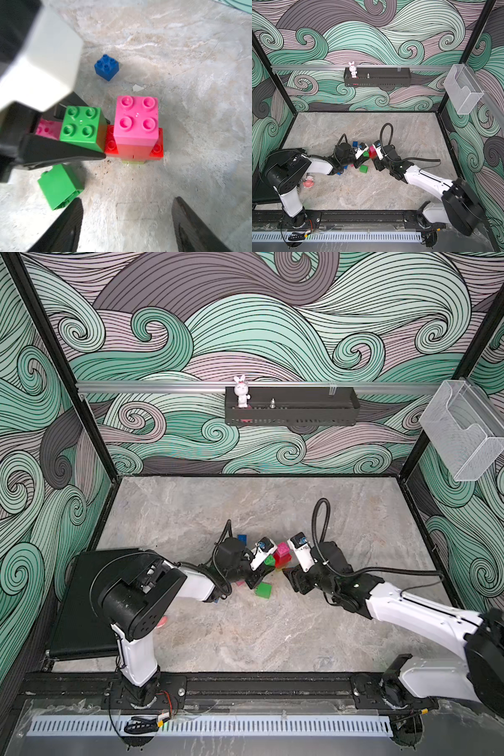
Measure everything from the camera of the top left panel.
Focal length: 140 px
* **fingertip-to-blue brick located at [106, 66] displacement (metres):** 0.033 left, 0.062 up, 0.203 forward
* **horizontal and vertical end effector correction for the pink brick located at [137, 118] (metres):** 0.009 right, 0.043 up
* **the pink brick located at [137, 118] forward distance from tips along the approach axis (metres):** 0.037
